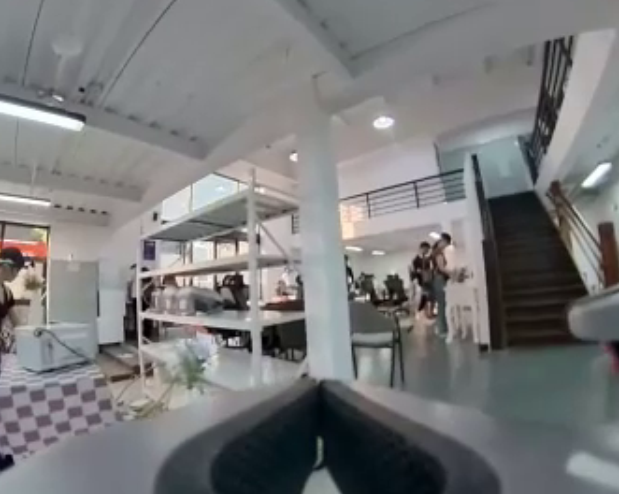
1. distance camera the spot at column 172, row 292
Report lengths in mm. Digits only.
2480
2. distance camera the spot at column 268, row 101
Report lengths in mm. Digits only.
2419
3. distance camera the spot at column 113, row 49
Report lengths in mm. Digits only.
1503
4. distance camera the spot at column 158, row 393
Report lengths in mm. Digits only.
2608
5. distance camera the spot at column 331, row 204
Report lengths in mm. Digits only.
2047
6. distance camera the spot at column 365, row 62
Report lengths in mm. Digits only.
1827
